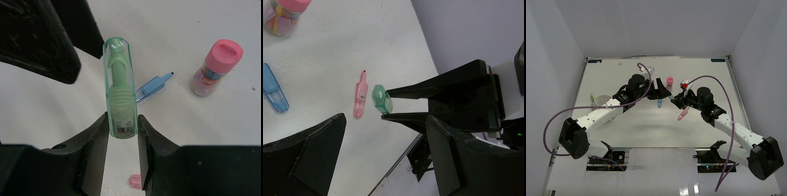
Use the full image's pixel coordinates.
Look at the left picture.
Q1. would the green highlighter seen at (x=119, y=94) be more than 40 mm across
Return JSON.
A1. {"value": false}

Q2. Of the green highlighter seen at (x=119, y=94) and the blue pen seen at (x=153, y=86), which has the smaller depth? Return JSON.
A2. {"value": "green highlighter"}

Q3. camera to the pink-lidded stubby cylinder seen at (x=216, y=67) distance pls
I need it in mm. A rough figure will do. Return JSON.
A3. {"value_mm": 232}

